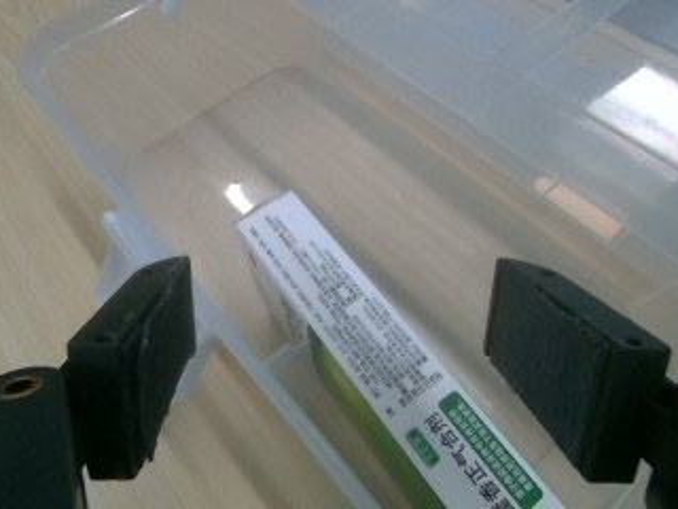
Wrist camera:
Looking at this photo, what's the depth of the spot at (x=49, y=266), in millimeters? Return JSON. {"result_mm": 273}
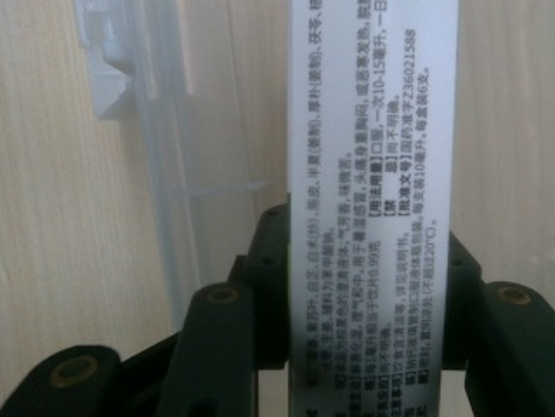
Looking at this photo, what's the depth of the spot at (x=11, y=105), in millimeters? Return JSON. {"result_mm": 187}
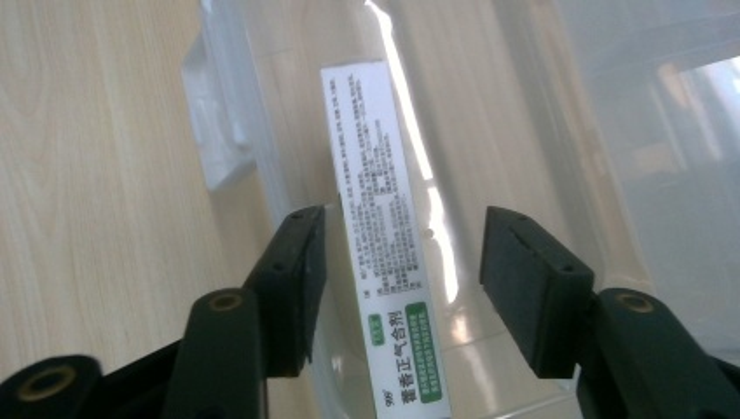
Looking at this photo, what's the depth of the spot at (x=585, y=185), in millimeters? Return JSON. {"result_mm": 247}
